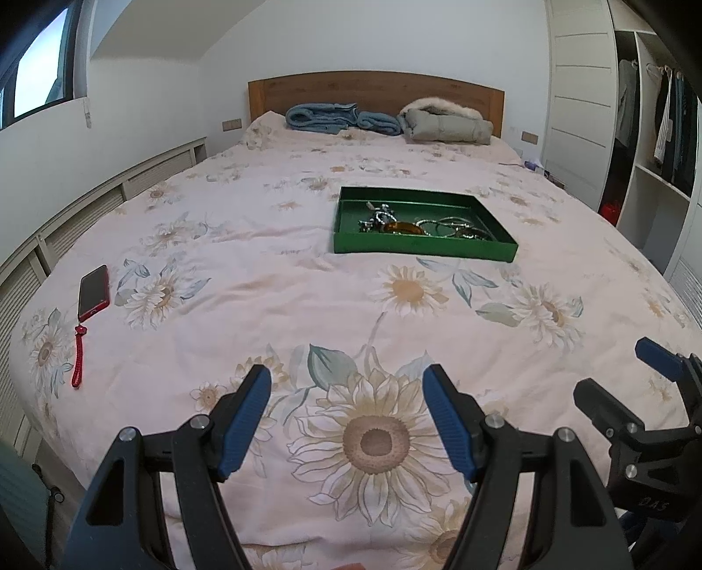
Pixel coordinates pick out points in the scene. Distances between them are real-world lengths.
Checking: how far is the spot at pixel column 502, row 127 from the spot at pixel column 225, row 161? A rough figure will do.
=> About 1947 mm
how far apart the spot at pixel column 406, row 107 and the spot at pixel column 381, row 193
A rough figure will do.
=> About 1220 mm
Guess how far the spot at pixel column 502, row 127 is from the lens. A rough figure will do.
=> About 1532 mm
What's the range from the camera to the spot at pixel column 225, row 161? A rough figure will do.
=> About 1038 mm
